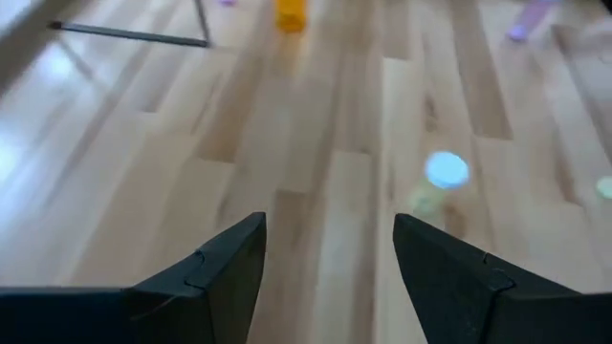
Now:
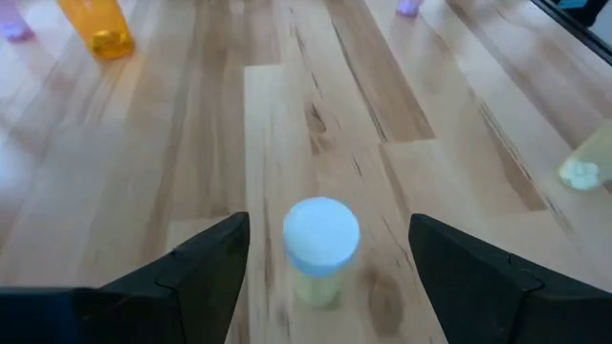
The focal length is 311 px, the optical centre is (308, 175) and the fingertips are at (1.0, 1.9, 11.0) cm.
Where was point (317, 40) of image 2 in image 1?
[439, 47]
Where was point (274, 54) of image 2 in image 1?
[405, 52]
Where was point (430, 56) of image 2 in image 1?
[525, 78]
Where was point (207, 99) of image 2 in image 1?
[356, 78]
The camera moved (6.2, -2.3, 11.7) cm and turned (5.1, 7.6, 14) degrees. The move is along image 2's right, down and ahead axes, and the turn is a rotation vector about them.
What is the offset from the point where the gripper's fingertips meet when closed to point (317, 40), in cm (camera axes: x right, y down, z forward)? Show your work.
Same point in image 1: (439, 47)
Lens distortion: small
With the camera's turn undone = (439, 47) rotated by (-5.1, -7.6, -14) degrees = (361, 61)
Parallax in x = 361 - 317 = 44 px
Pixels from centre = 361 - 308 = 53 px
Depth = (focal length × move right - pixels from centre × move ahead) / parallax = (311 × 6.2 - 53 × 11.7) / 44 = (1928.2 - 620.1) / 44 = 1308.1 / 44 = 29.7 cm
Right of the camera = (x - centre x) × depth / focal length = (317 - 308) × 29.7 / 311 = 0.9 cm
Down from the camera = (y - centre y) × depth / focal length = (40 - 175) × 29.7 / 311 = -12.9 cm
Offset = (right, down, depth) - fingertips = (0.9, -12.9, 29.7) - (1.0, 1.9, 11.0) = (-0.1, -14.8, 18.7) cm
Is that point where the fingertips would close? no
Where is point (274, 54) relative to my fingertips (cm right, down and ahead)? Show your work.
Same point in image 1: (405, 52)
Lens distortion: small
With the camera's turn undone = (405, 52) rotated by (-5.1, -7.6, -14) degrees = (332, 72)
Parallax in x = 332 - 274 = 58 px
Pixels from centre = 332 - 308 = 24 px
Depth = (focal length × move right - pixels from centre × move ahead) / parallax = (311 × 6.2 - 24 × 11.7) / 58 = (1928.2 - 280.8) / 58 = 1647.4 / 58 = 28.4 cm
Right of the camera = (x - centre x) × depth / focal length = (274 - 308) × 28.4 / 311 = -3.1 cm
Down from the camera = (y - centre y) × depth / focal length = (54 - 175) × 28.4 / 311 = -11.0 cm
Offset = (right, down, depth) - fingertips = (-3.1, -11.0, 28.4) - (1.0, 1.9, 11.0) = (-4.1, -12.9, 17.4) cm
Is that point where the fingertips would close? no
